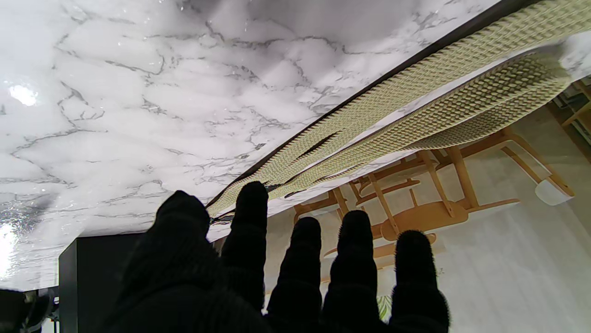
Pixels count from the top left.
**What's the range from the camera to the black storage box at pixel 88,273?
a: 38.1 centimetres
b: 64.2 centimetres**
a

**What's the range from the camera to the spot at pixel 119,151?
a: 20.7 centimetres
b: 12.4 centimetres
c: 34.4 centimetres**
a

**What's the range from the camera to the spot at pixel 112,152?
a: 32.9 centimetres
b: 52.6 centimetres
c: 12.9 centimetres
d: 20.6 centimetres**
d

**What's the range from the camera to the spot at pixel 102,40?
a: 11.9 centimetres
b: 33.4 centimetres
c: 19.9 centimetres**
a

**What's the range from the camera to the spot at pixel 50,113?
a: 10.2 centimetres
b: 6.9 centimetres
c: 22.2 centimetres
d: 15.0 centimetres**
d

